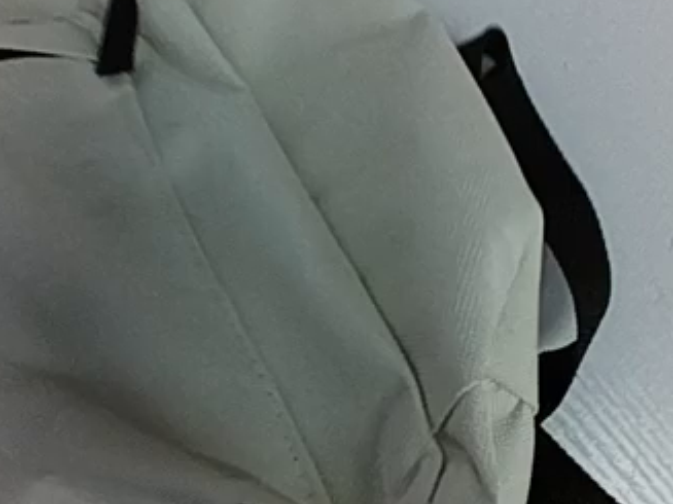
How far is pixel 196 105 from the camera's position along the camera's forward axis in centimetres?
18.5

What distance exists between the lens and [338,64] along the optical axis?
18.0 centimetres

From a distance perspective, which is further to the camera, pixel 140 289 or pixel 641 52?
pixel 641 52

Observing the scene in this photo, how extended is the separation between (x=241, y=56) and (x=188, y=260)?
0.189 feet

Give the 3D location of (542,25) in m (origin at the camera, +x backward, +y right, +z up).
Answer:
(-0.211, 0.067, 0.072)

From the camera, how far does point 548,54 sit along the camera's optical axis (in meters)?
0.209

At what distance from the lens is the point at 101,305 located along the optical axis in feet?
0.589

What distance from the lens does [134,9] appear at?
0.191 meters

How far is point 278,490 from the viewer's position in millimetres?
169

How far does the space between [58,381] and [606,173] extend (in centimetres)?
16.9

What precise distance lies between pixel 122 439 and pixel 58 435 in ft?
0.062

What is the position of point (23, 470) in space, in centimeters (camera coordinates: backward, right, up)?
(-17.5, -8.6, -6.1)

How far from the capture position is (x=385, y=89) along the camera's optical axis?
173 millimetres

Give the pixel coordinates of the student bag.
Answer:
(103, 252)

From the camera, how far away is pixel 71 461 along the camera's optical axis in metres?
0.174

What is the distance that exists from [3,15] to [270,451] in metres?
0.160
